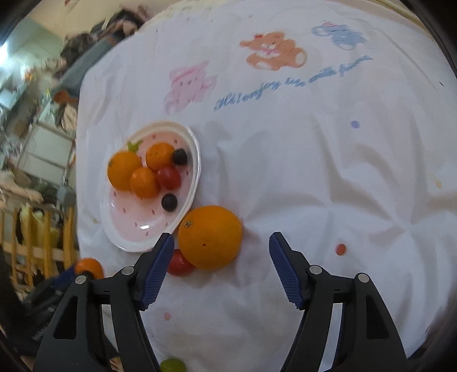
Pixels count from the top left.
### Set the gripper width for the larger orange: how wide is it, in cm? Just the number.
6.1

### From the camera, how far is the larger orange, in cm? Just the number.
14.3

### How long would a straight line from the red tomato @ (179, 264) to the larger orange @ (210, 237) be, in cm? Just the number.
5.8

